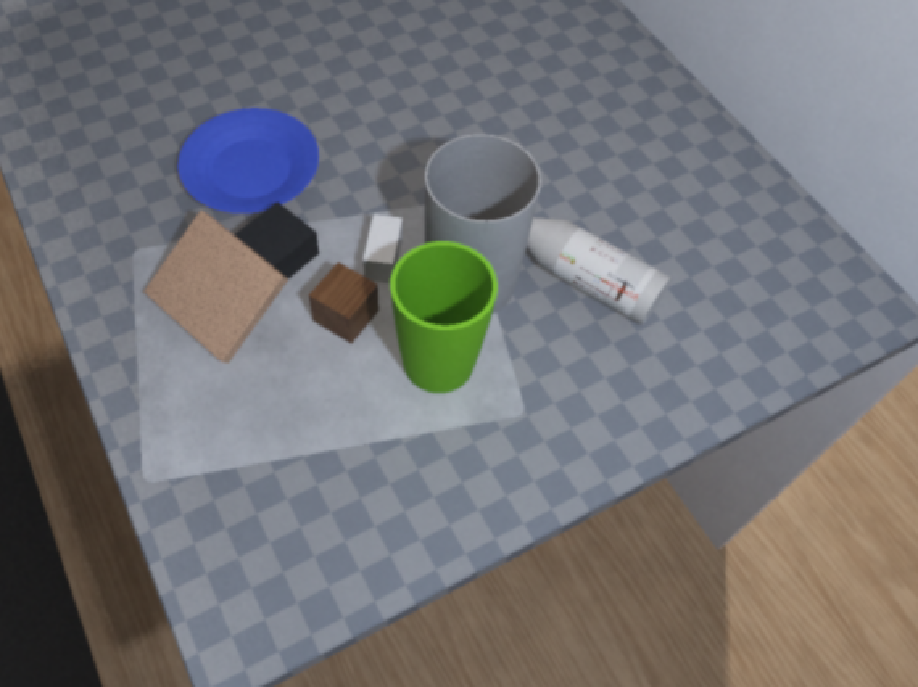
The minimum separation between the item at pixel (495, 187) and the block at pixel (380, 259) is 3 centimetres.
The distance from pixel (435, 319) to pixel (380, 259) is 9 centimetres.
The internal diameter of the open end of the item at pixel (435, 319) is 9 centimetres.
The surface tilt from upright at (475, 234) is 0°.
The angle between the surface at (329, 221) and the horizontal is 1°.
